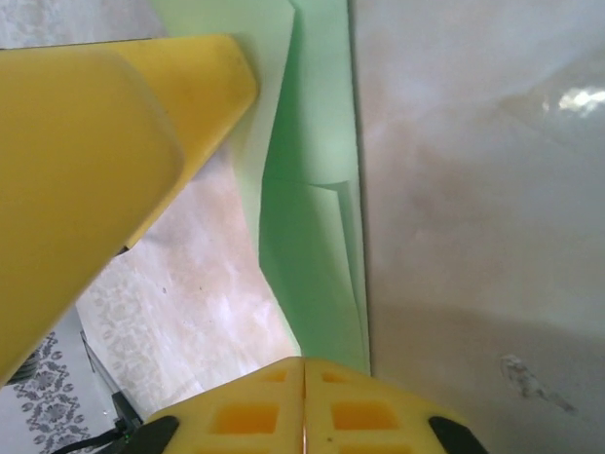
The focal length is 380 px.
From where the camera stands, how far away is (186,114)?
75 mm

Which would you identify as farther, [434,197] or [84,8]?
[84,8]

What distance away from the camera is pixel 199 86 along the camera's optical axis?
0.252 ft

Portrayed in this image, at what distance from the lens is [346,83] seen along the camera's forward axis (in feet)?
0.245

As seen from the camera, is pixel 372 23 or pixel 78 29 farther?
pixel 78 29

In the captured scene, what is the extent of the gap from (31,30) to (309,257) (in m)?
0.304

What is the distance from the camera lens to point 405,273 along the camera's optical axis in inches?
3.02

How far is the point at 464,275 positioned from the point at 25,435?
0.734m

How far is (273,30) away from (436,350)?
0.249ft

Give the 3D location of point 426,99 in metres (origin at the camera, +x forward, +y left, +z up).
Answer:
(0.064, -0.021, 0.021)

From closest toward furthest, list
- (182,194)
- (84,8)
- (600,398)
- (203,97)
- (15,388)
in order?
(600,398), (203,97), (182,194), (84,8), (15,388)

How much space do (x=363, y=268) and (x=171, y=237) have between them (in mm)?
112

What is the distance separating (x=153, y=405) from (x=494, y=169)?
33.1cm

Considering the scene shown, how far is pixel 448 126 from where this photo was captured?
0.062 meters

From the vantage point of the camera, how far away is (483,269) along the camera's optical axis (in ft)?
0.210

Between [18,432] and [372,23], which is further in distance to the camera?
[18,432]

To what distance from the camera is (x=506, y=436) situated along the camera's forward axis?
0.226 feet

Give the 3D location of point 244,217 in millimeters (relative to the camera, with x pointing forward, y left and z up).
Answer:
(119, 18, 3)

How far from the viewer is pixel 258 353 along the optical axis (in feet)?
0.446

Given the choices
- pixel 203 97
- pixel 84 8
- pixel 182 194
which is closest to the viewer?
pixel 203 97

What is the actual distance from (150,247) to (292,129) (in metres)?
0.138

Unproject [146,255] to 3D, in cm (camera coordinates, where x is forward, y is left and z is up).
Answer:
(20.8, 8.5, -1.6)

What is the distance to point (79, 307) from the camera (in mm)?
510
